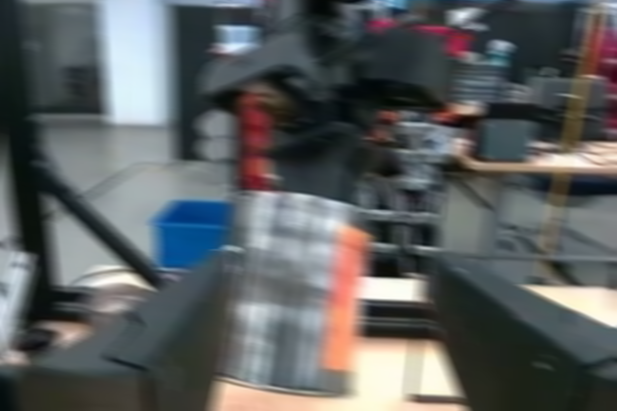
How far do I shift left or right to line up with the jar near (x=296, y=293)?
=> The sideways correction needed to align the end effector with the jar near (x=296, y=293) is 0.5cm left.
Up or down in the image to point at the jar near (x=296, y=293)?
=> For the jaws to point directly at the jar near (x=296, y=293), the camera frame direction is down.
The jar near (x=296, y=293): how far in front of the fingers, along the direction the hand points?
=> Along the tool axis, the jar near (x=296, y=293) sits beyond the tool tip by 8.3cm.
